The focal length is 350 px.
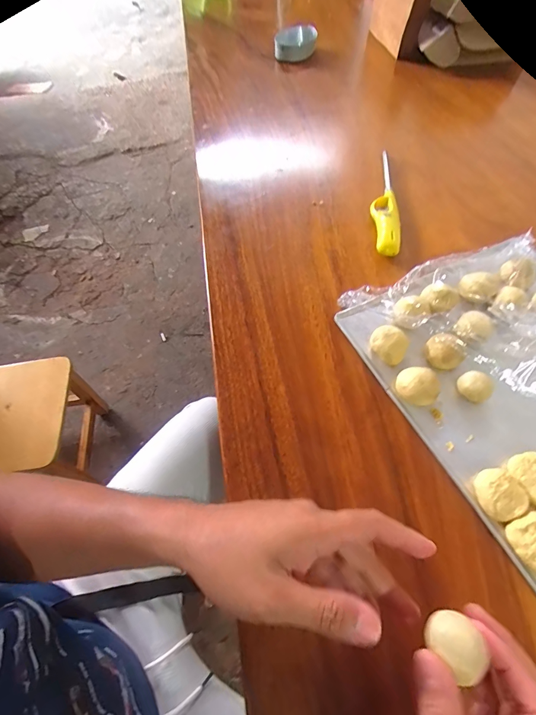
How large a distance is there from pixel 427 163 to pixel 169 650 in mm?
851

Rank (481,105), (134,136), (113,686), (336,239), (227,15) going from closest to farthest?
(113,686), (336,239), (481,105), (227,15), (134,136)

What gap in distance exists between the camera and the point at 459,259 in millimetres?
498

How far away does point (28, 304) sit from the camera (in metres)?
1.674

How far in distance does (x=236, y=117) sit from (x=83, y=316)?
111.0 centimetres

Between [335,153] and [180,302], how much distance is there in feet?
3.289

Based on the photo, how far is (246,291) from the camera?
1.648ft

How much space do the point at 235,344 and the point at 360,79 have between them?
85.8 centimetres

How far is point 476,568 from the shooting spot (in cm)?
32.7

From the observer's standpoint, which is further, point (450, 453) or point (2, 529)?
point (450, 453)

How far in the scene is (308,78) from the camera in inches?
34.67

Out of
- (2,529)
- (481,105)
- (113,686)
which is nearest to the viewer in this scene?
(2,529)

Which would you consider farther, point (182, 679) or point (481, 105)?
point (481, 105)

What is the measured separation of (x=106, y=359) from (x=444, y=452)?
4.292 ft

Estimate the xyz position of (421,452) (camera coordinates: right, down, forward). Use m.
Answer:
(0.166, 0.102, 0.382)

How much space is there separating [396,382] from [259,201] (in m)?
0.395

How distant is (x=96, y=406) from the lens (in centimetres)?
118.9

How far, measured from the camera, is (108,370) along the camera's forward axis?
1.341 m

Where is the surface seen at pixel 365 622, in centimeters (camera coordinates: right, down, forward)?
(5.7, 15.4, 20.5)

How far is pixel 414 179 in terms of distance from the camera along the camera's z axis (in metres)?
0.624

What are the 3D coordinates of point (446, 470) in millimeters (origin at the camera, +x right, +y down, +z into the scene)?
(188, 119, 373)

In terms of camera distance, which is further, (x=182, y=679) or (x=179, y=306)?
(x=179, y=306)

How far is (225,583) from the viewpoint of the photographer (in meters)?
0.214
